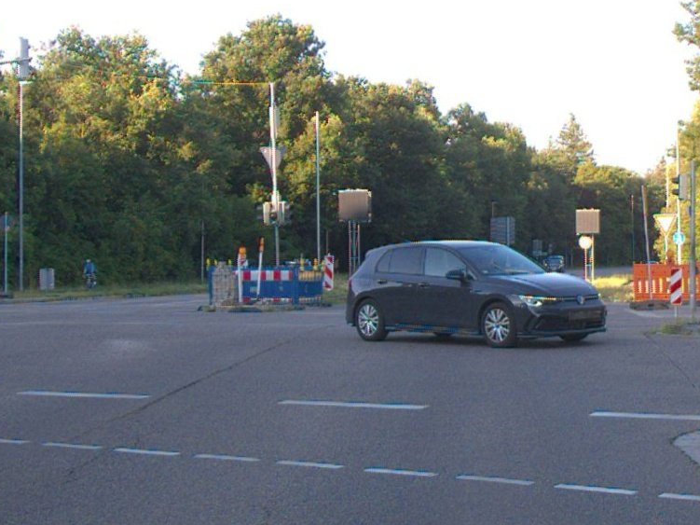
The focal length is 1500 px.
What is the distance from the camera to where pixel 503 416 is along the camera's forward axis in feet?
42.4

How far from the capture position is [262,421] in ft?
42.8

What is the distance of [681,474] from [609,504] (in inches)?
49.7

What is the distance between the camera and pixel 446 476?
9.92 meters

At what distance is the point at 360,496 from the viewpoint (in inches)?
359

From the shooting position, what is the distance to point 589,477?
9.53 metres

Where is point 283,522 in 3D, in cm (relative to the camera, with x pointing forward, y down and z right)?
(835, 136, -36)

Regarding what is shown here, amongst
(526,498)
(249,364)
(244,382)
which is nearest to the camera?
(526,498)

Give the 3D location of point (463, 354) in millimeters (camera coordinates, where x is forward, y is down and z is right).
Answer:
(19562, 1143, 1478)

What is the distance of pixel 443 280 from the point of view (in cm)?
2155

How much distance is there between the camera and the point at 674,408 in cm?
1322

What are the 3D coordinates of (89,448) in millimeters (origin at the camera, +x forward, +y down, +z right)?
(11511, 1317, -1927)

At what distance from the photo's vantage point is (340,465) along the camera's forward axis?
10.3 metres

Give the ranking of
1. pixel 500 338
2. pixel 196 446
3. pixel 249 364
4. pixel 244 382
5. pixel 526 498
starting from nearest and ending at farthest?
pixel 526 498, pixel 196 446, pixel 244 382, pixel 249 364, pixel 500 338

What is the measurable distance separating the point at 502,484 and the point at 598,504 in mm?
837

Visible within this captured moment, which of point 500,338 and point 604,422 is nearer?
point 604,422

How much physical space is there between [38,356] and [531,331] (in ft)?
22.0

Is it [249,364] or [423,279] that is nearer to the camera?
[249,364]

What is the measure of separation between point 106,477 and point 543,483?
2.87 metres

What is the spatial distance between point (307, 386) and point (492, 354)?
4.26 meters

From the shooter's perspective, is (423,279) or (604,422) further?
(423,279)

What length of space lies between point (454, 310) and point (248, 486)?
40.0 ft

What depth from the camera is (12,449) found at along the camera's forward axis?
37.4 ft
